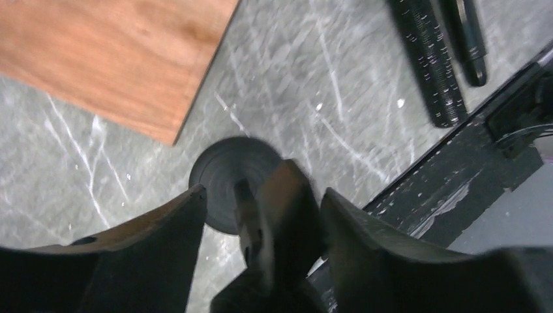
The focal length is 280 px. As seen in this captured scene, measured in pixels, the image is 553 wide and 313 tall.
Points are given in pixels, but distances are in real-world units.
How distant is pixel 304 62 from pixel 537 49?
0.333 metres

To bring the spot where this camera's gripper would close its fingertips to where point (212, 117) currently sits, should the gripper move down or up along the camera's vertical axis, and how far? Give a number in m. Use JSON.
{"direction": "up", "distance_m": 0.062}

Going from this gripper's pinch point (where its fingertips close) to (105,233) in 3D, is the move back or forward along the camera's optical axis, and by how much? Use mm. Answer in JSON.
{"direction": "back", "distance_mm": 67}

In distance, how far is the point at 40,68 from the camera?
0.256 meters

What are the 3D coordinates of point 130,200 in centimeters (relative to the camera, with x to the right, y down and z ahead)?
(-15.3, 4.4, 29.5)

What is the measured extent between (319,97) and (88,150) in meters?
0.252

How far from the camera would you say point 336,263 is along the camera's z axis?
11.3 centimetres

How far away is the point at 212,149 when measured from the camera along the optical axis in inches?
11.94

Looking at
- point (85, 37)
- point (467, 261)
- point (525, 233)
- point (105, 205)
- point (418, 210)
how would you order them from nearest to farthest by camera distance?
point (467, 261) → point (85, 37) → point (105, 205) → point (418, 210) → point (525, 233)

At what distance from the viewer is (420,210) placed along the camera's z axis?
0.366m

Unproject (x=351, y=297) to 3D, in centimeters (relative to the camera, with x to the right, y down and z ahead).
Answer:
(2.5, 4.6, 9.2)

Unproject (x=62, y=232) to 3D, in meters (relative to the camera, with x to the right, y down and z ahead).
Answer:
(-0.218, 0.076, 0.285)

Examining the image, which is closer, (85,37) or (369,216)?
(369,216)

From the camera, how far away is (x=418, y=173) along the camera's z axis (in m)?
0.360

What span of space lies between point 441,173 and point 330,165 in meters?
0.157

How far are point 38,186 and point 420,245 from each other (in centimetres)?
34.0

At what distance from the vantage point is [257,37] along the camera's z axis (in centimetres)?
30.5

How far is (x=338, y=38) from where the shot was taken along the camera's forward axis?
1.060 ft

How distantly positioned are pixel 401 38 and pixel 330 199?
0.295 meters

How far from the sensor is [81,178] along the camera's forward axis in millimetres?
283

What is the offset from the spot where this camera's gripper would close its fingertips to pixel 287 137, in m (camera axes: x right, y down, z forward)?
(0.020, -0.041, 0.173)

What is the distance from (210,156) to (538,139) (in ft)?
1.469

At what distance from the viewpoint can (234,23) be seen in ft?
0.978

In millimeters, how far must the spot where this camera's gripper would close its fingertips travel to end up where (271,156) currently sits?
169

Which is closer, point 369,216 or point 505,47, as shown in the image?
point 369,216

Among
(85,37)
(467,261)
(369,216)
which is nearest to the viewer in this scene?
(467,261)
